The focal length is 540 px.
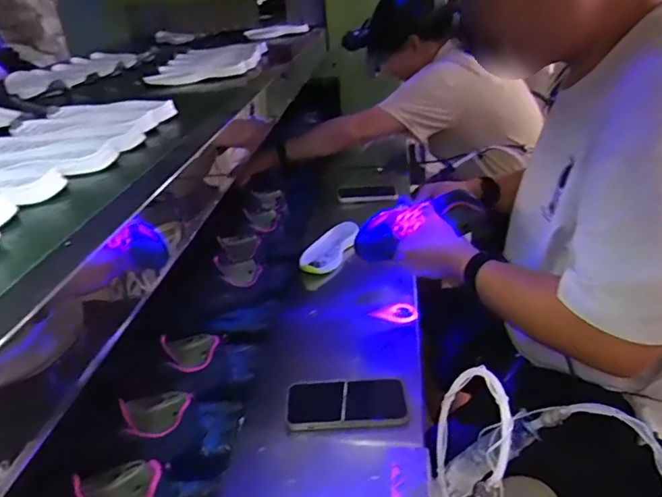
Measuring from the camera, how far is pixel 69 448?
2.364 feet

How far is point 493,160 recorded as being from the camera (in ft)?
4.47

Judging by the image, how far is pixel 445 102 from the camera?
1.28 metres

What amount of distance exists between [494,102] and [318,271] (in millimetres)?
599

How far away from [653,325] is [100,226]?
1.879ft

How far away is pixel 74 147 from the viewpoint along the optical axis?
72.6 centimetres

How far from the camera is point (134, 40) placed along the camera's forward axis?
6.749ft

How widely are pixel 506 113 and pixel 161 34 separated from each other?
127.8 centimetres

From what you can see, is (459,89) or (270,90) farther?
(270,90)

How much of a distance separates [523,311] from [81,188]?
1.816ft

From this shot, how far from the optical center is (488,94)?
1.24 metres

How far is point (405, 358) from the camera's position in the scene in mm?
1013

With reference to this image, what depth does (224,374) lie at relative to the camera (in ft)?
2.85

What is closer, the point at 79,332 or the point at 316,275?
the point at 79,332

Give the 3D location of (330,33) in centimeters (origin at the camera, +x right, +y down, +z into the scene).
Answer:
(-0.2, -77.5, 194.1)

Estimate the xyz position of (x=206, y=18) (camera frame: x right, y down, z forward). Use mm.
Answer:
(-473, -870, 2037)

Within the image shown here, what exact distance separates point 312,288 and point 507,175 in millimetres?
635

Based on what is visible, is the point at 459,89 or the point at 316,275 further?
the point at 459,89

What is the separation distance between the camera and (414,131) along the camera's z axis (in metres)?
1.45

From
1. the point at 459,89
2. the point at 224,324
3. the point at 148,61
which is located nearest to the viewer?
the point at 224,324

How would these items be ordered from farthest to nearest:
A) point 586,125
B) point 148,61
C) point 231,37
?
point 231,37 → point 148,61 → point 586,125

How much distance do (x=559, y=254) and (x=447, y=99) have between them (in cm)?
62.9

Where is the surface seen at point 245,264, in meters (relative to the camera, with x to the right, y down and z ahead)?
(-0.169, 0.031, 1.067)
